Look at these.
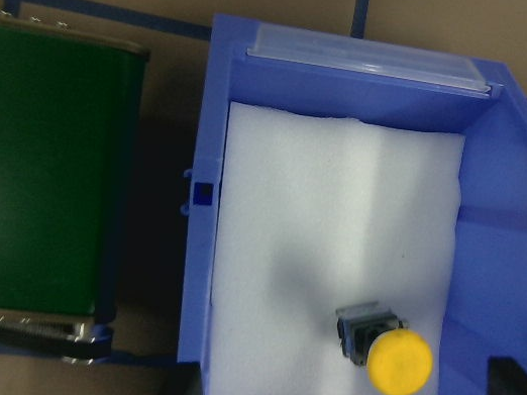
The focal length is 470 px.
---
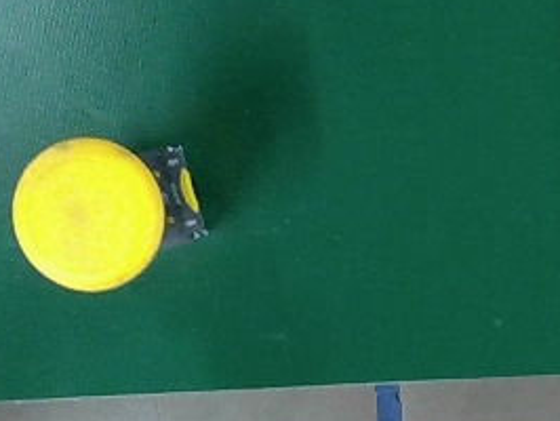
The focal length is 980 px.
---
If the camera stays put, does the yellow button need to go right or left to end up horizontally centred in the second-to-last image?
Left
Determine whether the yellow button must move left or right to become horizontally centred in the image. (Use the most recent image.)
Right
